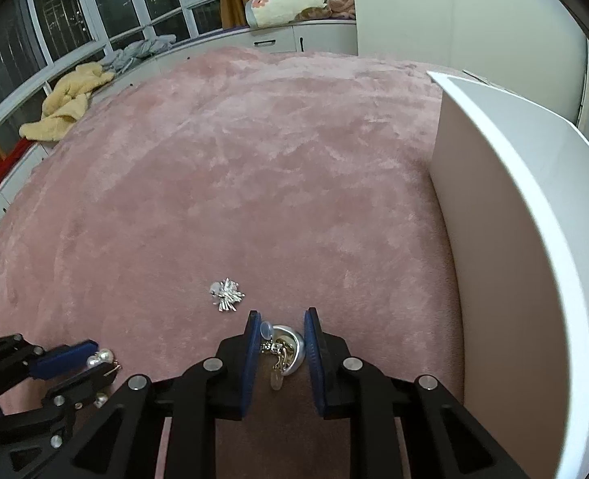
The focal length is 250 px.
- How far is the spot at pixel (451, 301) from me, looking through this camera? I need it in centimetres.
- 13.1 centimetres
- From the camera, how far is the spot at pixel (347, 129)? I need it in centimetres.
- 23.8 centimetres
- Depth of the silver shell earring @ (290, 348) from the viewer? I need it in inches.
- 4.8 inches
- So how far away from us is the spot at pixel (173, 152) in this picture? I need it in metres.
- 0.224 metres
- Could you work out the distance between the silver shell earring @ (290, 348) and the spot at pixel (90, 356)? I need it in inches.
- 5.5 inches
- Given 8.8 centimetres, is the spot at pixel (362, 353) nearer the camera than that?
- No
